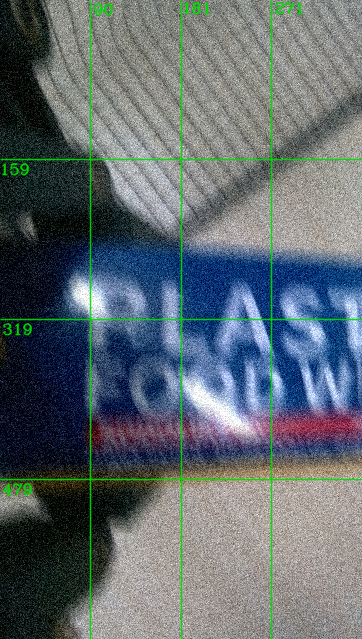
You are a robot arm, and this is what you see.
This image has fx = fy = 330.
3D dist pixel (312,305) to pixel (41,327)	60 mm
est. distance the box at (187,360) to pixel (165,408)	11 mm
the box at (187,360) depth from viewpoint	70 mm
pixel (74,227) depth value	78 mm
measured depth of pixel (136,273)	71 mm
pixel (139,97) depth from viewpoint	238 mm
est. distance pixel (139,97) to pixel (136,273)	227 mm
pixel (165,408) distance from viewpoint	68 mm
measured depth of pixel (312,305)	75 mm
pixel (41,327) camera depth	66 mm
